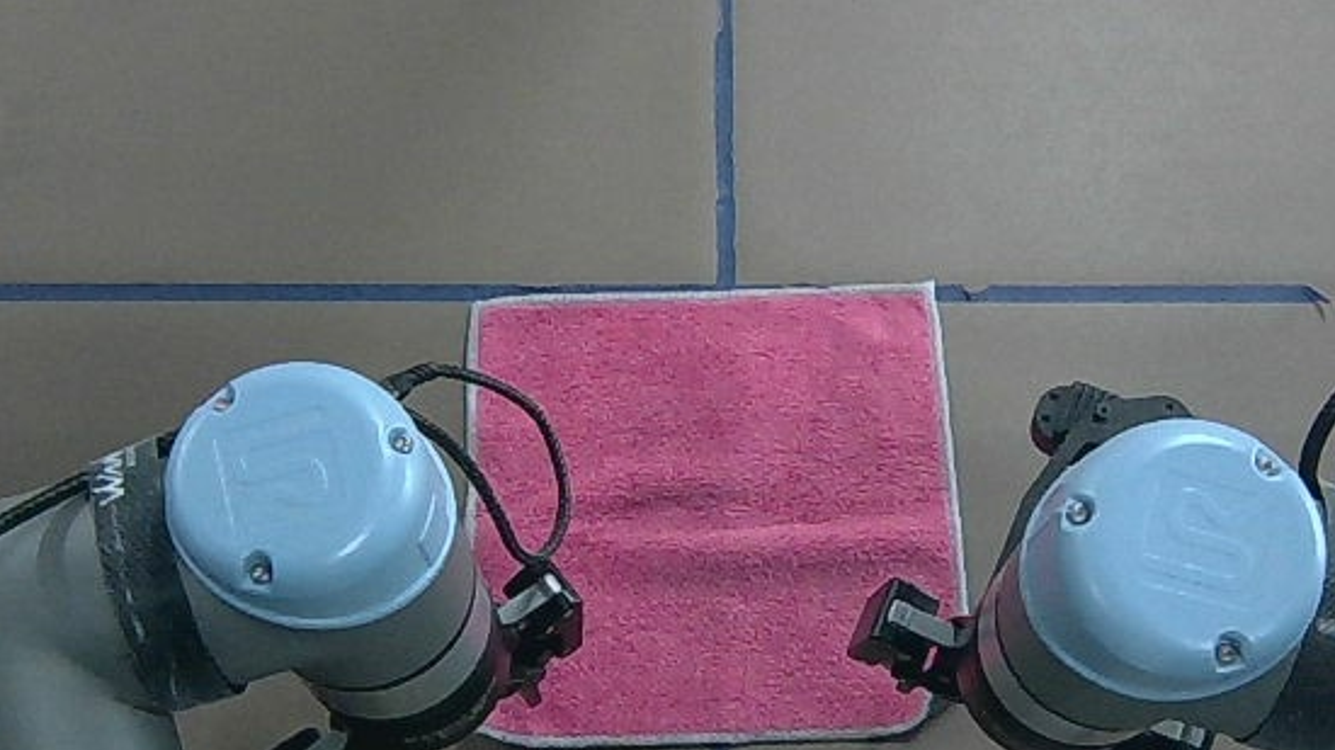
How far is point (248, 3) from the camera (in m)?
0.96
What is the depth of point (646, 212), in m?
0.91
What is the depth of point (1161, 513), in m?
0.46
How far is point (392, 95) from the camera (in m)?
0.94
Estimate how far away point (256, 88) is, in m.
0.94
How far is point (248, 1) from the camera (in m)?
0.97
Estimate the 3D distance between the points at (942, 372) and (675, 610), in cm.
18.9
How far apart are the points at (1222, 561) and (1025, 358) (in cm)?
44.2
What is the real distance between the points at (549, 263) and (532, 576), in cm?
24.5
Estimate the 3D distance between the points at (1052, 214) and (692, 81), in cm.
21.2
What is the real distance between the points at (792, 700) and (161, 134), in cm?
46.9
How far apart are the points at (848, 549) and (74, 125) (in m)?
0.49
